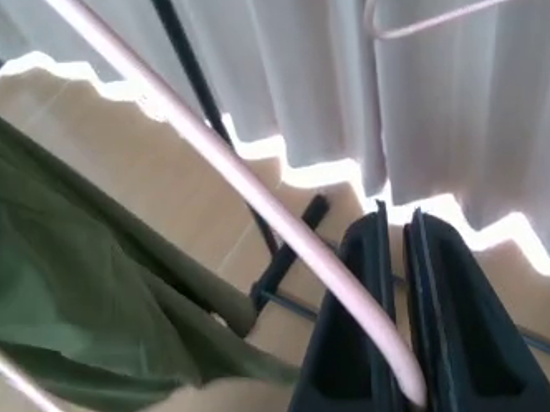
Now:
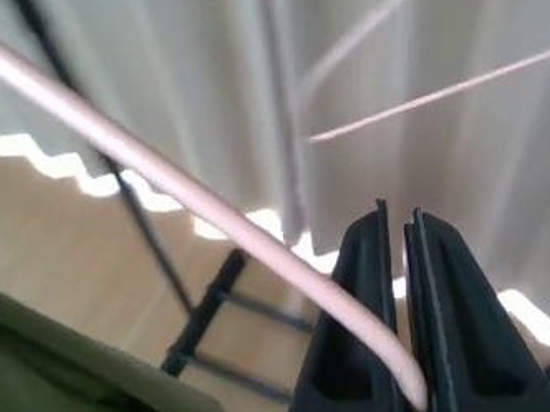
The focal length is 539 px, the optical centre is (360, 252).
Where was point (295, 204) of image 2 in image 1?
[378, 152]
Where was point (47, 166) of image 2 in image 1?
[153, 110]
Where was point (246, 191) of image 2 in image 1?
[331, 136]
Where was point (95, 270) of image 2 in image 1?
[191, 208]
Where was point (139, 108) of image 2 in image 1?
[233, 51]
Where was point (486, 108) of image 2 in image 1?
out of view
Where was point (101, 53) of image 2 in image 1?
out of view
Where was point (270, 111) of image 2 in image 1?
[357, 52]
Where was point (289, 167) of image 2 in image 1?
[373, 111]
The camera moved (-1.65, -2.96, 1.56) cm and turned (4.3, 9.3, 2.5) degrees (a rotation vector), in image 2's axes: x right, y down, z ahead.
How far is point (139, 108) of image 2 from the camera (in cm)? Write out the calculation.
Match in image 1: (233, 51)
Lens distortion: small
Corrected for the turn = (233, 51) rotated by (-4.3, -9.3, -2.5) degrees = (132, 94)
Shift in y = 94 - 108 = -14 px
Pixels from centre = 94 - 252 = -158 px
Depth = (focal length * move down - pixels from centre * move ahead) / shift = (539 * (-2.96) - (-158) * 1.56) / (-14) = (-1595.44 - (-246.48)) / (-14) = -1348.96 / (-14) = 96.4 cm
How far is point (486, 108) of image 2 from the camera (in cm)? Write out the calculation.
Match in image 1: out of view, so can't triangulate
Depth by eye: about 78.1 cm
